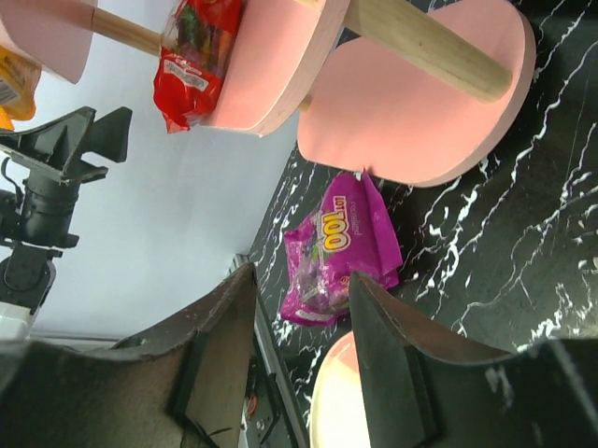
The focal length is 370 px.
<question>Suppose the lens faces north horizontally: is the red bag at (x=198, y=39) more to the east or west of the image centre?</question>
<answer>west</answer>
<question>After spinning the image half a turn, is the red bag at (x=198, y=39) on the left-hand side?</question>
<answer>no</answer>
